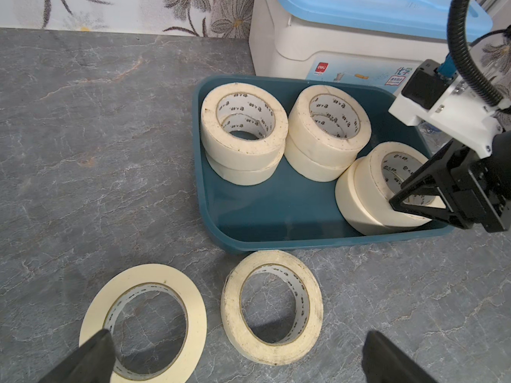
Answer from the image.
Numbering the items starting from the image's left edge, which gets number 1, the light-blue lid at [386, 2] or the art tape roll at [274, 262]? the art tape roll
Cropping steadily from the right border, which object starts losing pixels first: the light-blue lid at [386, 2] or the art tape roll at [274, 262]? the light-blue lid
